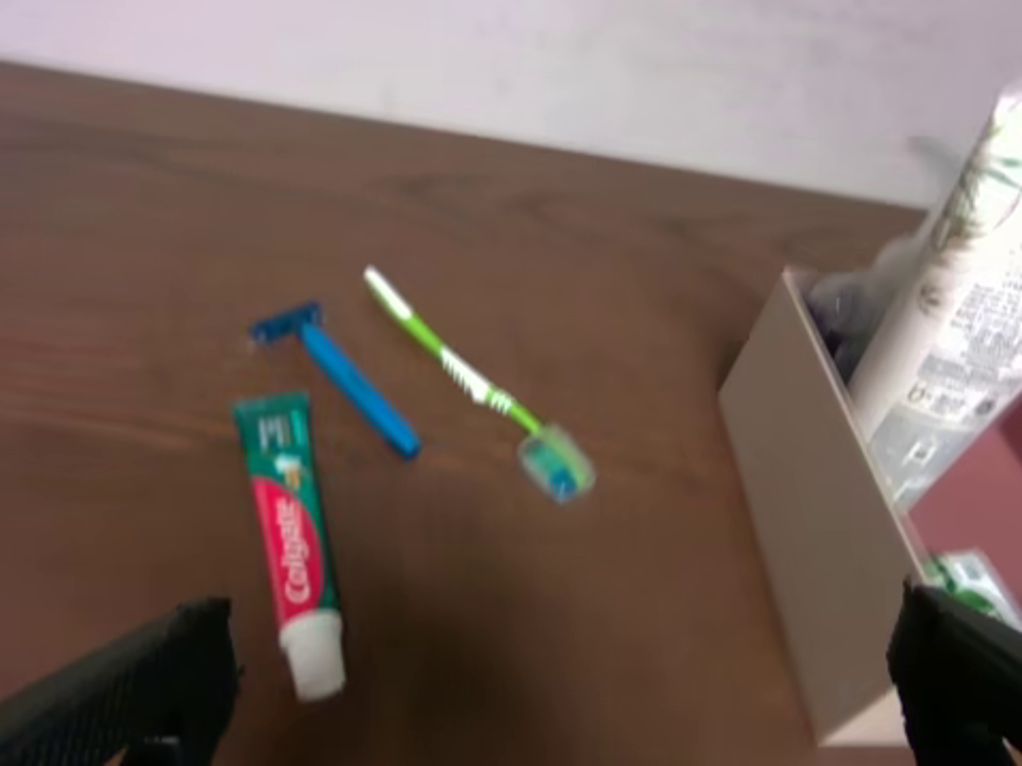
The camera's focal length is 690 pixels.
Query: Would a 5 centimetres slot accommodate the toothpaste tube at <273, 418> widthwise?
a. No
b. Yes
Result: b. Yes
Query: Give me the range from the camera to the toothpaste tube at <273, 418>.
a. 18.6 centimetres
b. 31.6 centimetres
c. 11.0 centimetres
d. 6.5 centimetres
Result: b. 31.6 centimetres
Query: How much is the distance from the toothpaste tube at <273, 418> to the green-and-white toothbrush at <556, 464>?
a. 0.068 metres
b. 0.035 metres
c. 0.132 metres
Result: c. 0.132 metres
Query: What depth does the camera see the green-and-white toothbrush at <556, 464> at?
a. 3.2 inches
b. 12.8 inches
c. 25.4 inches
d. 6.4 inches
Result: b. 12.8 inches
